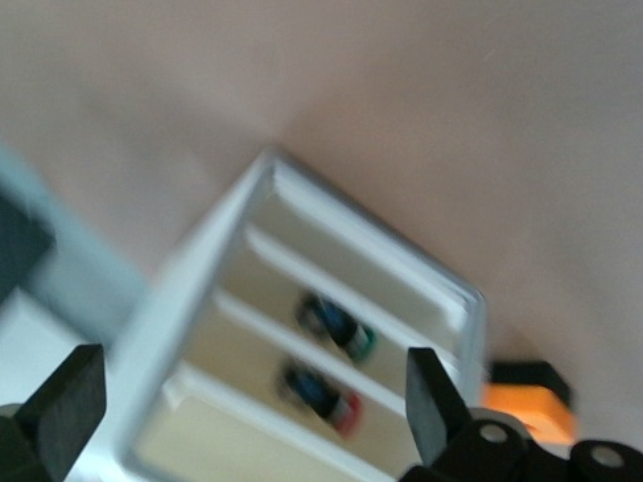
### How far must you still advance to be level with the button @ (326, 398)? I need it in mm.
280mm

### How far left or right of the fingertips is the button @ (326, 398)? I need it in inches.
Right by 1.8in

